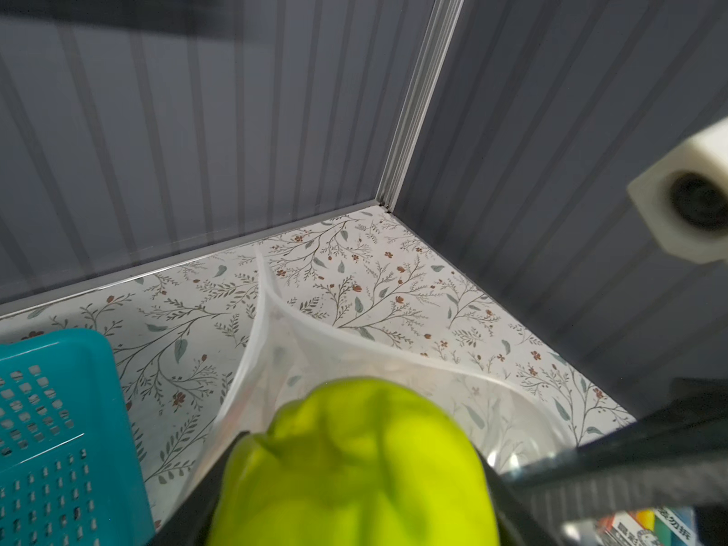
the camera and point 289,51 less than 30 centimeters apart?
[1] Yes
[2] No
=> 2
How far back from point 420,525 is point 477,166 along the optical axis?
[1] 53.7 centimeters
[2] 18.0 centimeters
[3] 31.1 centimeters
=> 1
Which object has the greater depth, point 522,142 or point 674,121?
[1] point 522,142
[2] point 674,121
=> 1
How much distance separates the camera from point 260,178?
[1] 51.4 centimeters
[2] 97.9 centimeters
=> 1
